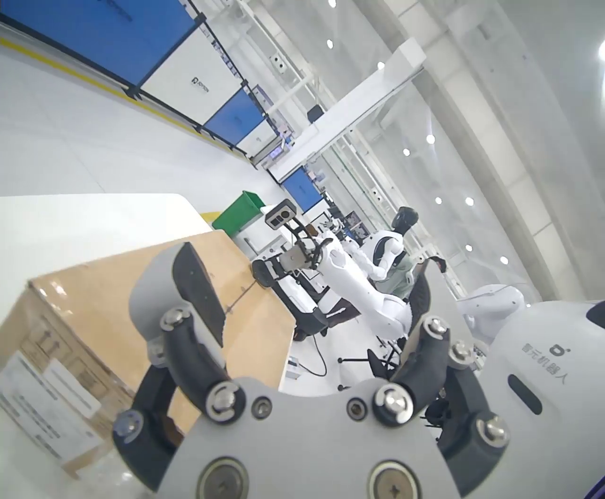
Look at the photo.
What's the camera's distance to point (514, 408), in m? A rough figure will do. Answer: 0.3 m
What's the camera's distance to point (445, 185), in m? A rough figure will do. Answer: 5.4 m
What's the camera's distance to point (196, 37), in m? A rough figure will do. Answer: 2.1 m
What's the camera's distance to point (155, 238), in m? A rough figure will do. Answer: 0.5 m
